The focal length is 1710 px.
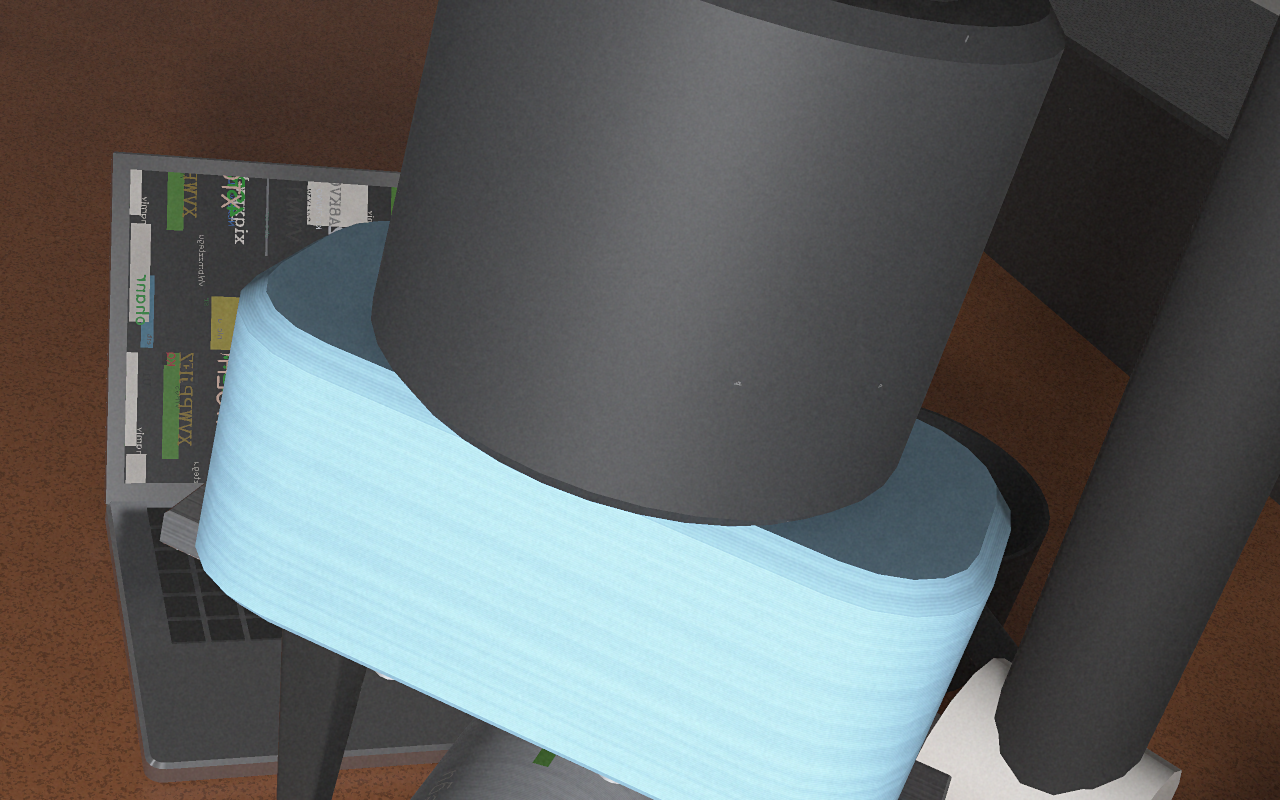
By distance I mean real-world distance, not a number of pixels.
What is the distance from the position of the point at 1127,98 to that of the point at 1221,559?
3.007 ft

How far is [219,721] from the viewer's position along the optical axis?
790 mm

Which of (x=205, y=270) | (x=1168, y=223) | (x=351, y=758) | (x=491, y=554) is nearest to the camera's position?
(x=491, y=554)

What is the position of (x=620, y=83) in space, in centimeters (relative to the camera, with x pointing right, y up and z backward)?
(-0.2, 3.2, -17.6)

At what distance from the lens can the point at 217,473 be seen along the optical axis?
231mm

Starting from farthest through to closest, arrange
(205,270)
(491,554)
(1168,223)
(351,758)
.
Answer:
(1168,223) > (205,270) > (351,758) > (491,554)

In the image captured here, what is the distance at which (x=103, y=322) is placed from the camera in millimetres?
1088

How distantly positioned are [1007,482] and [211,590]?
1.513 feet

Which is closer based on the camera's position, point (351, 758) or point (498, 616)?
point (498, 616)

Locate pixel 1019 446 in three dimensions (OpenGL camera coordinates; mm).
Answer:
(274, -34, -1235)

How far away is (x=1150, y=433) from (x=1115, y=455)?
0.059ft

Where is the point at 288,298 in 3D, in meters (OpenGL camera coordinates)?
(-0.046, 0.013, -0.223)

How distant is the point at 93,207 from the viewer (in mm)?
1218

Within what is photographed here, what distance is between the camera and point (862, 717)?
0.21 metres

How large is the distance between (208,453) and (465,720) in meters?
0.22

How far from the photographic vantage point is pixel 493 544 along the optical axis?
0.704 feet

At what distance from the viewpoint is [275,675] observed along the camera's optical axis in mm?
826

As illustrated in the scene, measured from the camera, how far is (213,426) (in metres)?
0.93

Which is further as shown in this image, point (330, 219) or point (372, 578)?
point (330, 219)

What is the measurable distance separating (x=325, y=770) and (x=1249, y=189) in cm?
32.3

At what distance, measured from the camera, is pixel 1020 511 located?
1.00m

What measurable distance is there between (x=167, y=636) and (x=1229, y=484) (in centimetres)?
52.3
